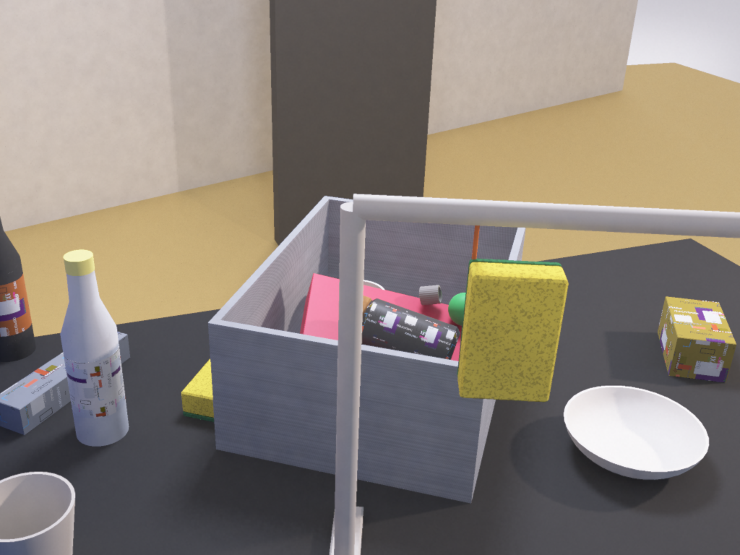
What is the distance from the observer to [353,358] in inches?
26.40

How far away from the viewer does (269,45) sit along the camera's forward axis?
12.290 ft

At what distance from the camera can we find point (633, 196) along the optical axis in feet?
12.69

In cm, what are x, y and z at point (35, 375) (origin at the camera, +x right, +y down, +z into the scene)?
(-41.3, 12.1, 100.6)

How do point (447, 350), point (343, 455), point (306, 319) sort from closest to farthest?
point (343, 455) < point (447, 350) < point (306, 319)

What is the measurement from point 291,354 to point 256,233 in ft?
8.23

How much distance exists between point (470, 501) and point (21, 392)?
0.54m

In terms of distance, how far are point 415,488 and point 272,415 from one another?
0.18 meters

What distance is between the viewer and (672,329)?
113.0 centimetres

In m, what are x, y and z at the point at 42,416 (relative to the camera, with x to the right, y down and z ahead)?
(-0.395, 0.168, 0.981)

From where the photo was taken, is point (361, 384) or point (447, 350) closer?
point (361, 384)

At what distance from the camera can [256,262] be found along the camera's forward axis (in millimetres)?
3087

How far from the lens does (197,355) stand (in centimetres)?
112.9

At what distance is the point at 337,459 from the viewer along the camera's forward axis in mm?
722

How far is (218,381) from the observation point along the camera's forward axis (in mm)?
905

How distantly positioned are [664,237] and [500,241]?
250.8 centimetres

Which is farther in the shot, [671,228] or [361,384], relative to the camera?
[361,384]
